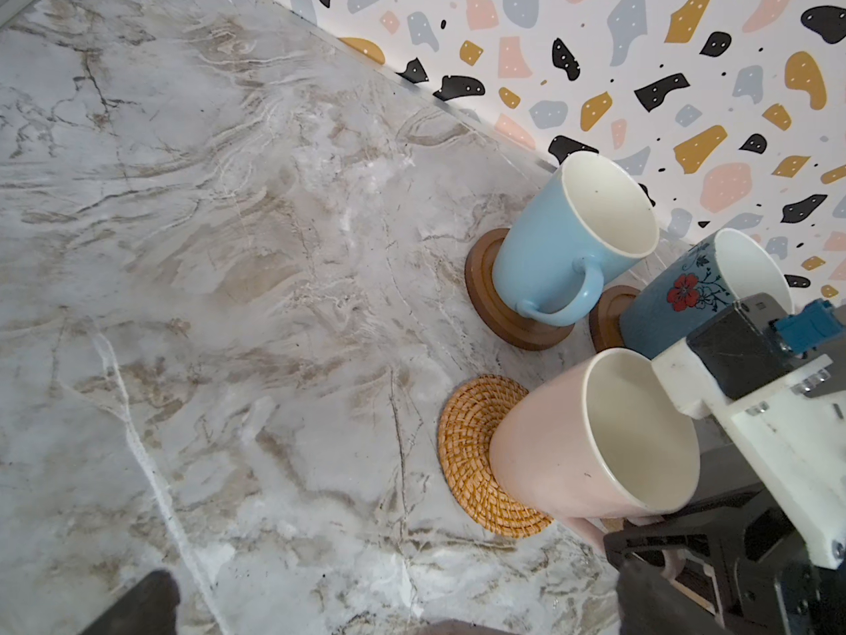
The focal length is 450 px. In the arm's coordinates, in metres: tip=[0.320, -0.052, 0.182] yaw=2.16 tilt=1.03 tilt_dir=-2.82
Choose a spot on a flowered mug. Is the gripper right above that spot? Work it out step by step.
Flowered mug: at (670, 307)
Where the gripper would land: (266, 596)
Error right in the image ~ 0.279 m
Error up in the image ~ 0.187 m
Image right, in the arm's axes = (cos(yaw), sin(yaw)) = (cos(2.16), sin(2.16)) = (-0.556, 0.831)
Image up, in the arm's axes = (-sin(yaw), cos(yaw)) = (-0.831, -0.556)
Move = error right * image right + error up * image up = 0.279 * (-0.556, 0.831) + 0.187 * (-0.831, -0.556) = (-0.311, 0.128) m
Target = tip + move = (0.320, -0.052) + (-0.311, 0.128) = (0.009, 0.076) m
Length of the move = sqrt((-0.311)**2 + 0.128**2) = 0.336 m
Lined up (within 0.02 m)? 0.336 >= 0.02, so no
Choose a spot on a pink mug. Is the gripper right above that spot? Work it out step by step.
Pink mug: at (546, 445)
Where the gripper would land: (266, 596)
Error right in the image ~ 0.125 m
Error up in the image ~ 0.064 m
Image right, in the arm's axes = (cos(yaw), sin(yaw)) = (cos(2.16), sin(2.16)) = (-0.556, 0.831)
Image up, in the arm's axes = (-sin(yaw), cos(yaw)) = (-0.831, -0.556)
Move = error right * image right + error up * image up = 0.125 * (-0.556, 0.831) + 0.064 * (-0.831, -0.556) = (-0.123, 0.068) m
Target = tip + move = (0.320, -0.052) + (-0.123, 0.068) = (0.197, 0.016) m
Length of the move = sqrt((-0.123)**2 + 0.068**2) = 0.141 m
Lined up (within 0.02 m)? 0.141 >= 0.02, so no
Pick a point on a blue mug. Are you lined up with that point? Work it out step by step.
Blue mug: at (546, 244)
Where the gripper would land: (266, 596)
Error right in the image ~ 0.148 m
Error up in the image ~ 0.196 m
Image right, in the arm's axes = (cos(yaw), sin(yaw)) = (cos(2.16), sin(2.16)) = (-0.556, 0.831)
Image up, in the arm's axes = (-sin(yaw), cos(yaw)) = (-0.831, -0.556)
Move = error right * image right + error up * image up = 0.148 * (-0.556, 0.831) + 0.196 * (-0.831, -0.556) = (-0.245, 0.014) m
Target = tip + move = (0.320, -0.052) + (-0.245, 0.014) = (0.075, -0.038) m
Length of the move = sqrt((-0.245)**2 + 0.014**2) = 0.245 m
Lined up (within 0.02 m)? 0.245 >= 0.02, so no
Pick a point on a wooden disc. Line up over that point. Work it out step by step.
Wooden disc: at (484, 280)
Where the gripper would land: (266, 596)
Error right in the image ~ 0.147 m
Error up in the image ~ 0.214 m
Image right, in the arm's axes = (cos(yaw), sin(yaw)) = (cos(2.16), sin(2.16)) = (-0.556, 0.831)
Image up, in the arm's axes = (-sin(yaw), cos(yaw)) = (-0.831, -0.556)
Move = error right * image right + error up * image up = 0.147 * (-0.556, 0.831) + 0.214 * (-0.831, -0.556) = (-0.260, 0.003) m
Target = tip + move = (0.320, -0.052) + (-0.260, 0.003) = (0.060, -0.049) m
Length of the move = sqrt((-0.260)**2 + 0.003**2) = 0.260 m
Lined up already (within 0.02 m)? 0.260 >= 0.02, so no
